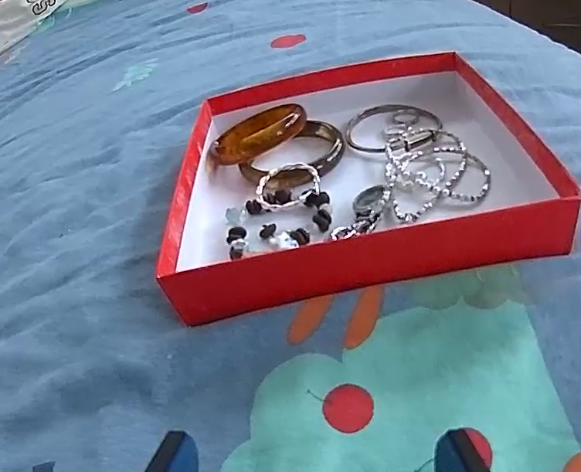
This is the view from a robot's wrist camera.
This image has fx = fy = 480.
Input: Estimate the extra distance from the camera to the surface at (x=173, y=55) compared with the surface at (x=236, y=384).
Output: 16.0 inches
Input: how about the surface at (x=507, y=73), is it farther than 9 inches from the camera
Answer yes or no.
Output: Yes
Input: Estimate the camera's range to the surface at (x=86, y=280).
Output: 10.7 inches
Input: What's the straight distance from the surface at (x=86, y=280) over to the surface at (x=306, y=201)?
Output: 5.6 inches
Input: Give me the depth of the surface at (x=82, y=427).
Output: 8.0 inches
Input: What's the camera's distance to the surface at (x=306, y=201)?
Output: 11.3 inches
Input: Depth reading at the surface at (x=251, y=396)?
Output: 7.8 inches
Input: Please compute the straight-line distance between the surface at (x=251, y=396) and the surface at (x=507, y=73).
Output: 14.2 inches
